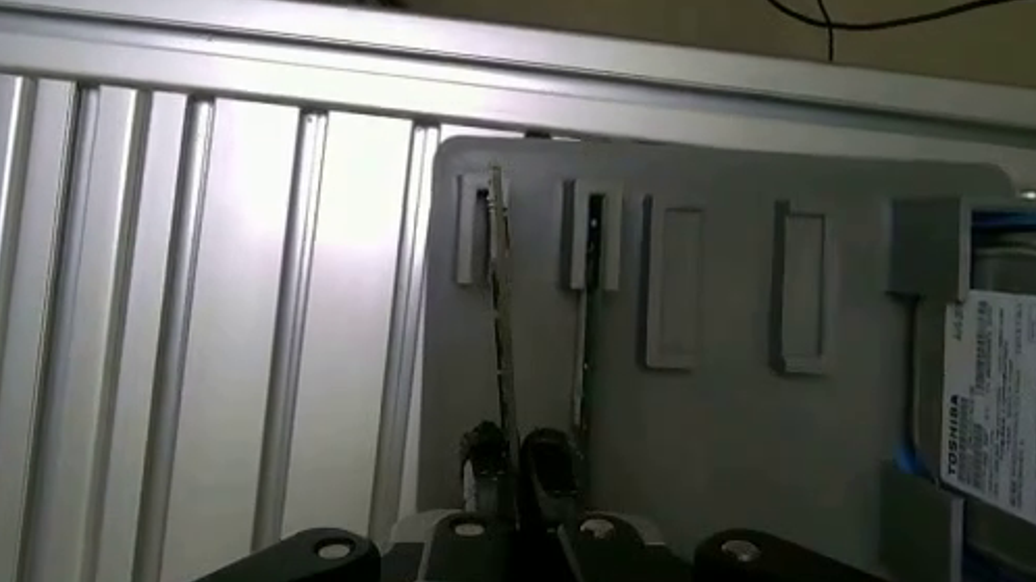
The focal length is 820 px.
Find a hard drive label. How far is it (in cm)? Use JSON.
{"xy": [1026, 379], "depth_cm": 22.3}
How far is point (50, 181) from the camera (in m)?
0.281
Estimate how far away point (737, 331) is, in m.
0.279
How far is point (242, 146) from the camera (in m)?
0.285
